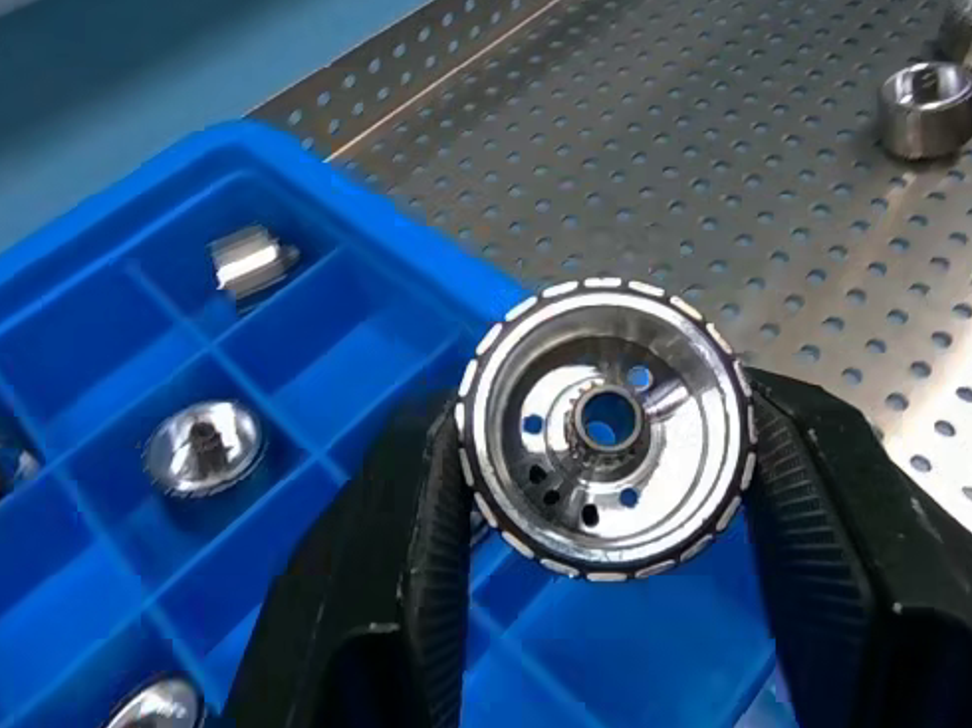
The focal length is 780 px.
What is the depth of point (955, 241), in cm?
29.7
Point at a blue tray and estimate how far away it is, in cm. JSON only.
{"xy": [34, 615], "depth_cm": 21.7}
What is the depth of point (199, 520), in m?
0.225
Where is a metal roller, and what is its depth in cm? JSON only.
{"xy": [604, 413], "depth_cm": 9.9}
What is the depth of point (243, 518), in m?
0.198
